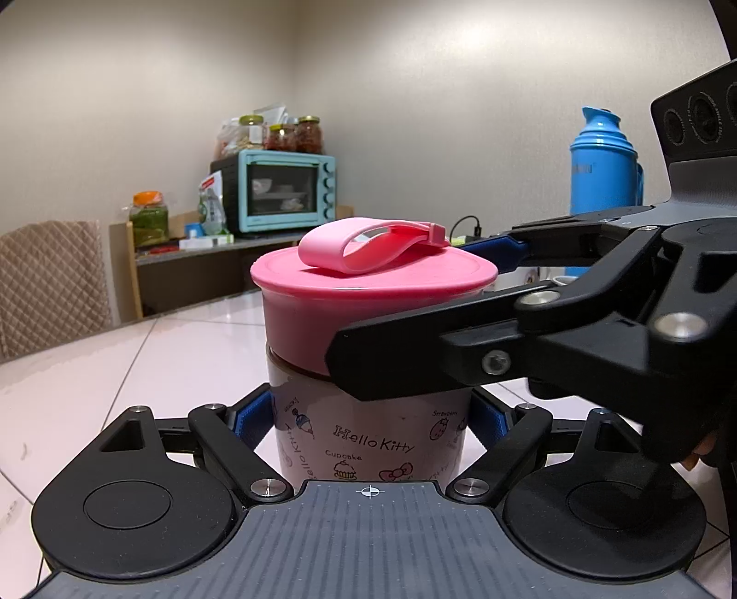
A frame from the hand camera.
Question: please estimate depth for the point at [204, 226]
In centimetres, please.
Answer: 110.5 centimetres

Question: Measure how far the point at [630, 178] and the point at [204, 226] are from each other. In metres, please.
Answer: 1.219 metres

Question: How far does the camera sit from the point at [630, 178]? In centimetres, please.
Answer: 38.6 centimetres

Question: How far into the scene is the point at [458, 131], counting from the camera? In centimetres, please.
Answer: 99.2 centimetres

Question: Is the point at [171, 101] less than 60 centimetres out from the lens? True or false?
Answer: False

